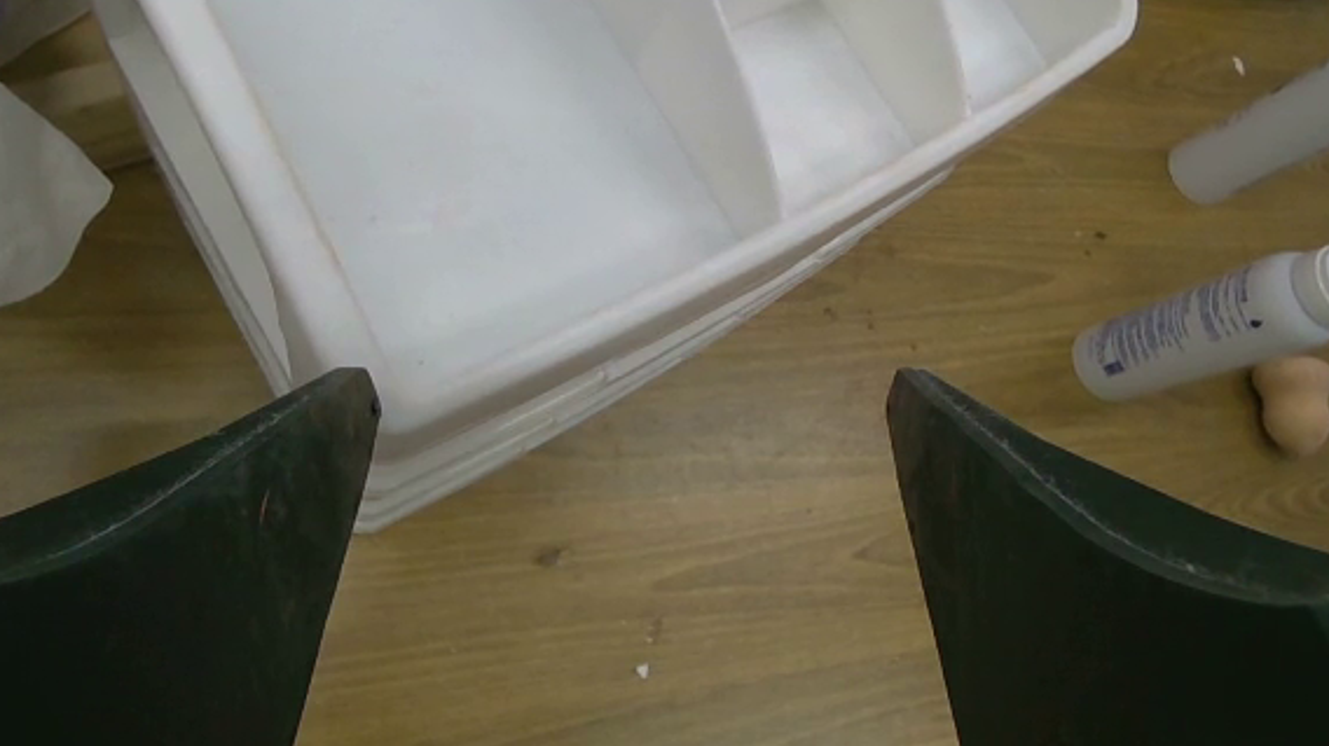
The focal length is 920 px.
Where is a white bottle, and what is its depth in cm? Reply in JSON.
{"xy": [1283, 305], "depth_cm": 38.6}
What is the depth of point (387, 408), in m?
0.157
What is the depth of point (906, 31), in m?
0.241
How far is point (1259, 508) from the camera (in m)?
0.506
